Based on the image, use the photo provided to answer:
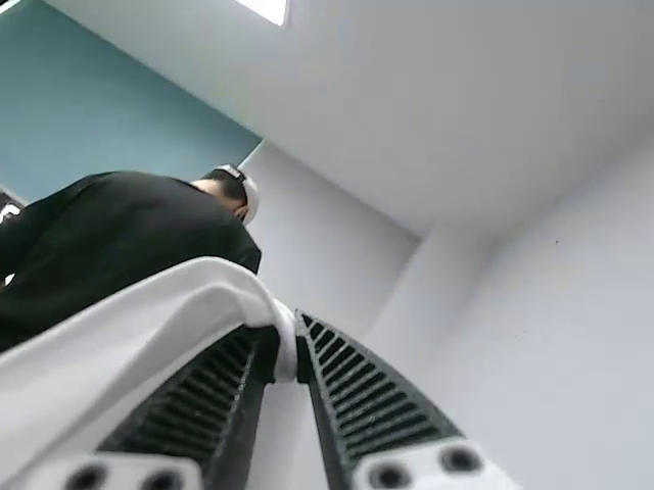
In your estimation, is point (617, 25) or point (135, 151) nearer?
point (617, 25)

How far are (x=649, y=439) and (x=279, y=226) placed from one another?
4.876ft

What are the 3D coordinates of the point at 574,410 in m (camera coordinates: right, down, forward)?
(0.446, 0.303, 0.820)

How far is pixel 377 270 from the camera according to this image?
75.41 inches

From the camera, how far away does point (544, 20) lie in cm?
110.7

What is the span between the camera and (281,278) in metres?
1.840

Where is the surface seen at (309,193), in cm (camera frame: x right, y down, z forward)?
(-5.5, -19.9, 202.8)

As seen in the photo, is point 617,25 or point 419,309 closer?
point 617,25

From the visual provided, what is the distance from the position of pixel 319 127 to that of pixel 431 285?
74.7 cm

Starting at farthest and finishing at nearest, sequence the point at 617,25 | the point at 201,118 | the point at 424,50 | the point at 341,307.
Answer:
the point at 201,118 > the point at 341,307 > the point at 424,50 > the point at 617,25

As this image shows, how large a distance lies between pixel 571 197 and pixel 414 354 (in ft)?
2.327

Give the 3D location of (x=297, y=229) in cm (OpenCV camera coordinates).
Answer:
(-10.0, -4.1, 194.5)

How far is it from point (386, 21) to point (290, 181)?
858 mm

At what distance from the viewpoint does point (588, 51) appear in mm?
1103

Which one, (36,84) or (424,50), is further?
(36,84)

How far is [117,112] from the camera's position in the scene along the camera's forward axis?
2.053 m

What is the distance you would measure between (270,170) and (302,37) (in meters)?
0.646

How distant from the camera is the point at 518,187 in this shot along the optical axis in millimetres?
1513

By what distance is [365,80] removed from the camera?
153.1 centimetres

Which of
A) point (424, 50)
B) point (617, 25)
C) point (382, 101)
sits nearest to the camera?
point (617, 25)

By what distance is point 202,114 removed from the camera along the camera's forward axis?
2118 mm

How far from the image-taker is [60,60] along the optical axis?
2129mm

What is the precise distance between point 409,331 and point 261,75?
43.59 inches
